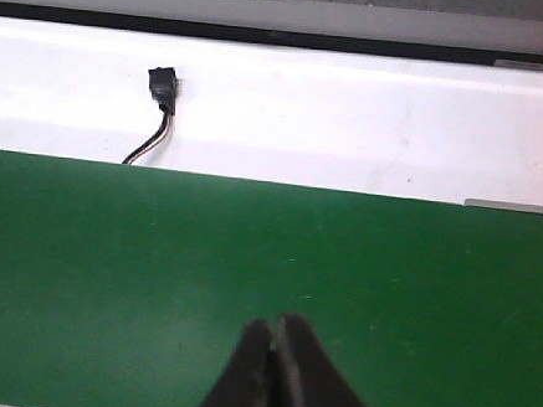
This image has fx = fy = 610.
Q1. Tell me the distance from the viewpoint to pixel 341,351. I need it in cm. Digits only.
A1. 30.7

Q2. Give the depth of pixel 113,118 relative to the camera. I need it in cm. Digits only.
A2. 48.2

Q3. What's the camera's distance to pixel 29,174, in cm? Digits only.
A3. 37.4

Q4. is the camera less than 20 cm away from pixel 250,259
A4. no

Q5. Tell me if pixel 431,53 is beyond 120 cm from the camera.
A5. no

